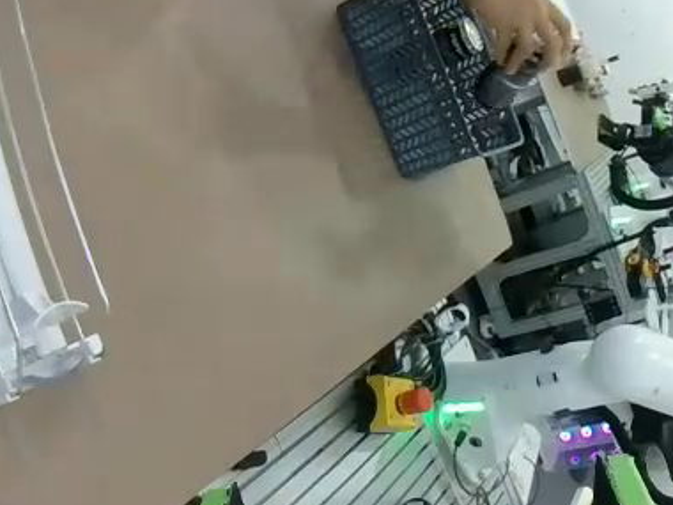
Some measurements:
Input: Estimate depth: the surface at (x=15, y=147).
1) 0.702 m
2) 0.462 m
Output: 2) 0.462 m
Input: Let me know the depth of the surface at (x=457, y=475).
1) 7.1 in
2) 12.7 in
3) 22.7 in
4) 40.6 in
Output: 4) 40.6 in
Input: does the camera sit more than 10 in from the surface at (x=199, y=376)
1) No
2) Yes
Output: 2) Yes
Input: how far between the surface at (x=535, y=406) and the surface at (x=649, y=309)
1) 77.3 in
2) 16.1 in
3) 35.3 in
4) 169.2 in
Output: 1) 77.3 in
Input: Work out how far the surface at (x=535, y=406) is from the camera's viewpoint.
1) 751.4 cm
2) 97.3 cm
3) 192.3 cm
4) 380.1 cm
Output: 2) 97.3 cm
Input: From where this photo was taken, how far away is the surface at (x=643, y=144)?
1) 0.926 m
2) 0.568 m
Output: 1) 0.926 m
